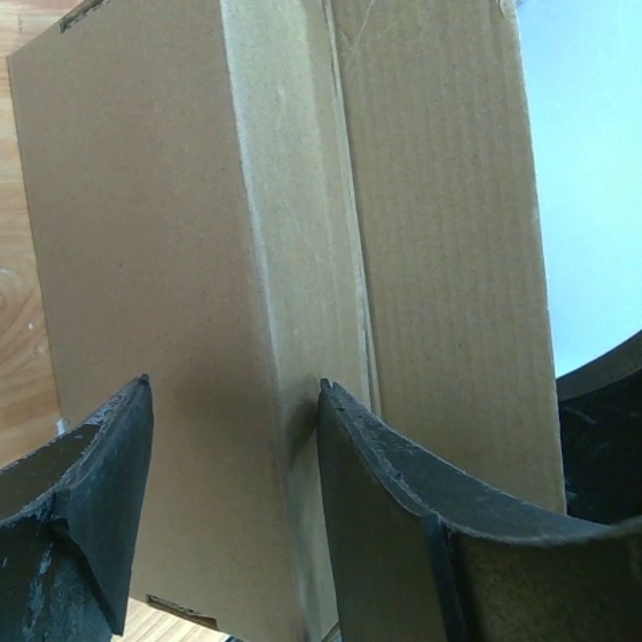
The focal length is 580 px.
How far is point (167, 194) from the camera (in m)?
0.142
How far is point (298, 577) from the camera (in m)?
0.143
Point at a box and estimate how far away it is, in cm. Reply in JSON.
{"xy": [278, 163], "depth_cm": 13.4}
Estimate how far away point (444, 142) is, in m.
0.136
